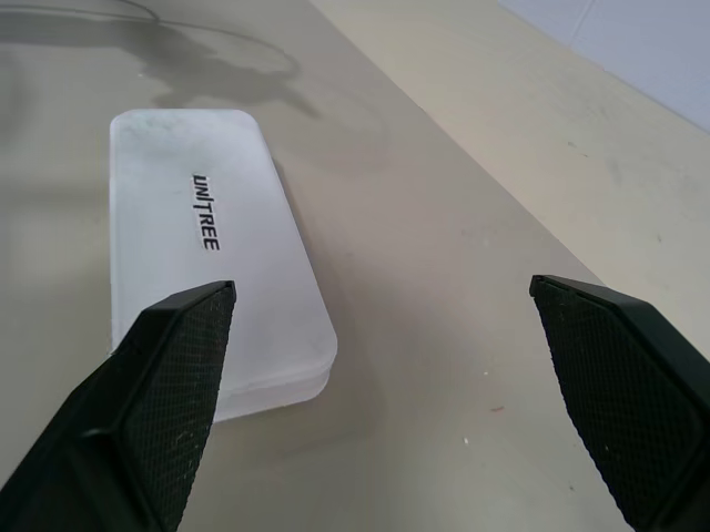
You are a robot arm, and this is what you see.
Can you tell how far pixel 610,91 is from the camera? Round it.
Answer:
About 57 centimetres
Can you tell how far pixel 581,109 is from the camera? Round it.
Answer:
About 51 centimetres
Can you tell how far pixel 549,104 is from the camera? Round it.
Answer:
About 50 centimetres
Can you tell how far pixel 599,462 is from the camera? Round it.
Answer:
About 8 centimetres
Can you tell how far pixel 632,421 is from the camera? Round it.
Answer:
About 7 centimetres
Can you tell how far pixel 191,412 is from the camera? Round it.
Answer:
About 7 centimetres
